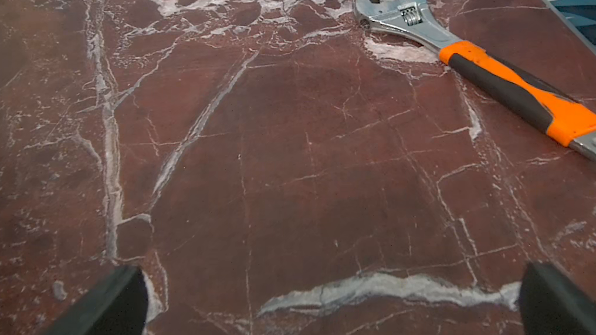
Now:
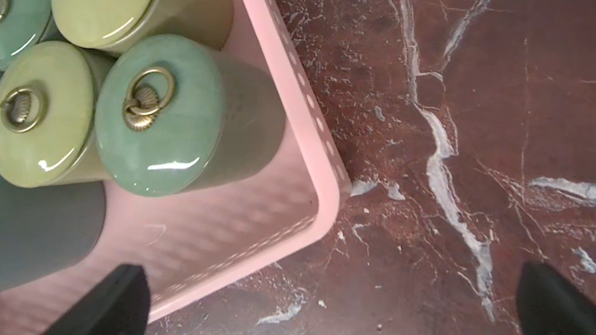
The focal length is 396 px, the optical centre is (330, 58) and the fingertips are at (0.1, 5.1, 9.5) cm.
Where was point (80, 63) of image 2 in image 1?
out of view
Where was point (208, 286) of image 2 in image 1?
out of view
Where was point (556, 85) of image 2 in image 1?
[273, 190]
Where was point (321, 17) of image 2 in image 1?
out of view
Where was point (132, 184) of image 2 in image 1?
out of view
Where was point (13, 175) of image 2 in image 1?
out of view
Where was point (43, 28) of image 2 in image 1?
out of view
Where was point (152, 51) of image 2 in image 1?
out of view
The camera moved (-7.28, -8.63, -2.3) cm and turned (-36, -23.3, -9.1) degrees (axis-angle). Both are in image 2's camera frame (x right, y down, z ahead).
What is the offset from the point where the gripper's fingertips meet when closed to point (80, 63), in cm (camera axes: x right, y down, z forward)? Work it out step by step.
Same point in image 1: out of view, so can't triangulate
Depth ≈ 23.1 cm
Right of the camera = (x − centre x) × depth ÷ focal length = (80 − 330) × 23.1 ÷ 396 = -14.6 cm
Down from the camera = (y − centre y) × depth ÷ focal length = (63 − 58) × 23.1 ÷ 396 = 0.3 cm
From the fingertips = (right, down, depth) − fingertips = (-14.6, 0.3, 23.1) − (0.1, 5.1, 9.5) = (-14.7, -4.8, 13.6) cm
Between the fingers? no
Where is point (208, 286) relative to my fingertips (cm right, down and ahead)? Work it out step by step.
Same point in image 1: out of view, so can't triangulate
Depth ≈ 18.6 cm
Right of the camera ≈ -5.7 cm
Down from the camera ≈ 10.0 cm
From the fingertips = (right, down, depth) − fingertips = (-5.7, 10.0, 18.6) − (0.1, 5.1, 9.5) = (-5.8, 4.9, 9.1) cm
Between the fingers? no
